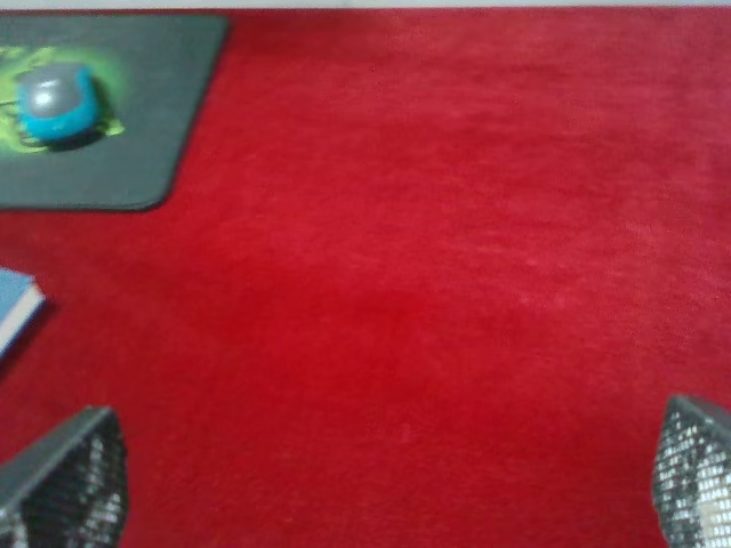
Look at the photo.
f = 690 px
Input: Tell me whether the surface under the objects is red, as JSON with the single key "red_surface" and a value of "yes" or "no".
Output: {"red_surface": "yes"}
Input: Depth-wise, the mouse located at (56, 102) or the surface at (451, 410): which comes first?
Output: The surface at (451, 410) is the nearer one.
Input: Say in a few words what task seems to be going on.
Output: Unclear; open gripper over a tabletop
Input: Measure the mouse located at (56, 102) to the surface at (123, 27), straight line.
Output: Somewhere around 15.0 centimetres.
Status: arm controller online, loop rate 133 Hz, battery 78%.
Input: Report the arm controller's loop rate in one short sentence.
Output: The loop rate is 133 Hz.
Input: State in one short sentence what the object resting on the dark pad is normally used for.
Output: It is used to move the pointer and click on a computer.
